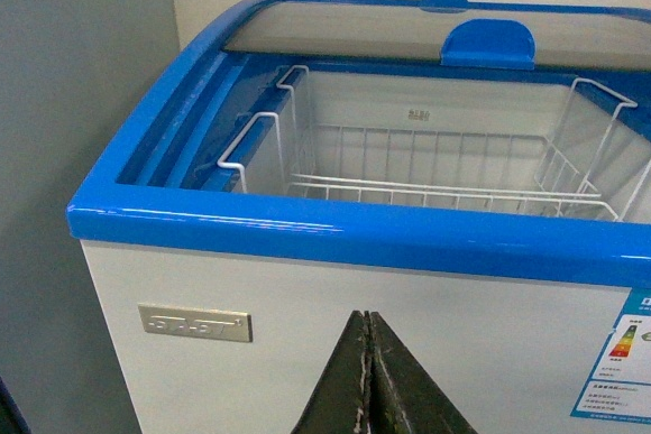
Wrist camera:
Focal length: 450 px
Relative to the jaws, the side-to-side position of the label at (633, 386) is 18cm to the right.
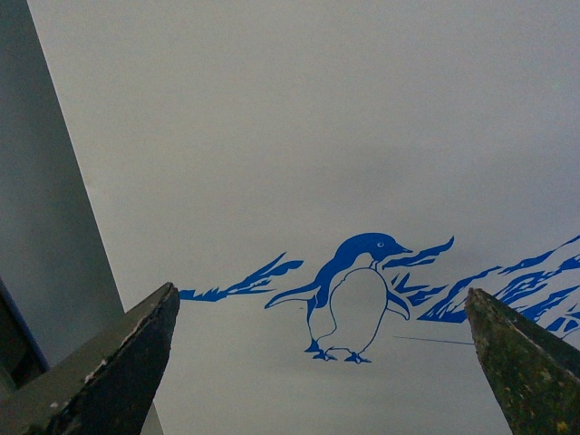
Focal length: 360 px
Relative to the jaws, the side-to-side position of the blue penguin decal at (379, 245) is 5cm to the right.
